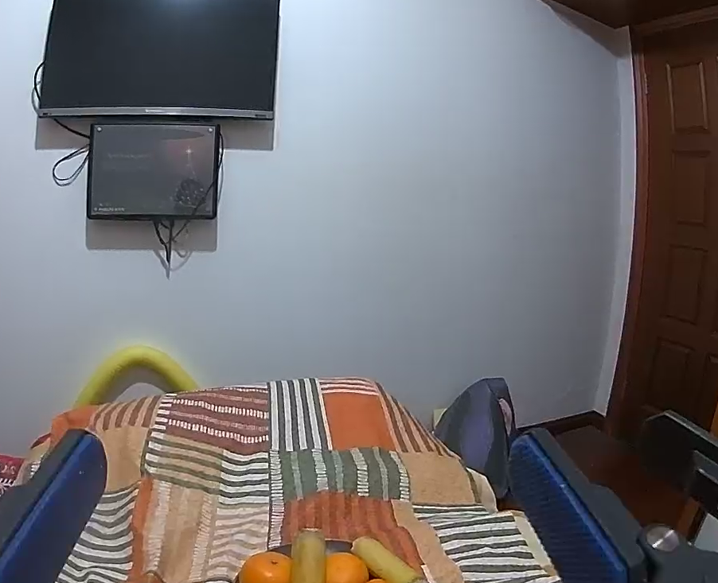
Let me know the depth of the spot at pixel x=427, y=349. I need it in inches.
Its depth is about 72.5in.
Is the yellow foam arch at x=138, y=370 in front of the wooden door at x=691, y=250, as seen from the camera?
Yes
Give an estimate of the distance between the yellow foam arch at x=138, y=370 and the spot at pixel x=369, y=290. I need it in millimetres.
Estimated: 828mm.
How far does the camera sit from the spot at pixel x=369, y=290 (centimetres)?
Somewhere near 170.9cm.
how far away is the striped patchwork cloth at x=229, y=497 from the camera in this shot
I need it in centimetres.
The depth is 65.9cm.
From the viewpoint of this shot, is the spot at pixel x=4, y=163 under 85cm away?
No
